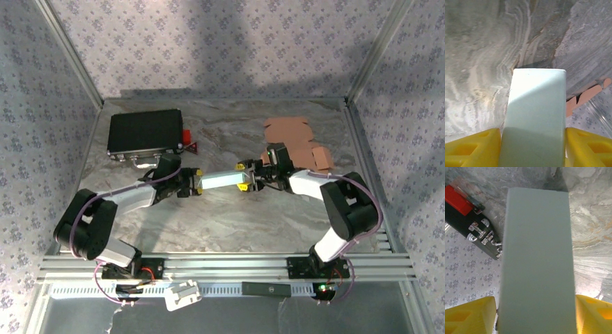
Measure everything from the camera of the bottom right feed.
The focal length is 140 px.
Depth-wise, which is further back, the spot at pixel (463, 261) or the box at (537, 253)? the spot at pixel (463, 261)
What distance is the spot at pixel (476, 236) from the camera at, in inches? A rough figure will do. 12 inches
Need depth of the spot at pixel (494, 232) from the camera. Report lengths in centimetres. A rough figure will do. 39 centimetres
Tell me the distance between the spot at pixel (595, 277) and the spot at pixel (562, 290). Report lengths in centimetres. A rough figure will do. 14 centimetres
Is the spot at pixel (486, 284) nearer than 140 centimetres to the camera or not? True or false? true
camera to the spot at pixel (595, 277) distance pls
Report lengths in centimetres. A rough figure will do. 19 centimetres
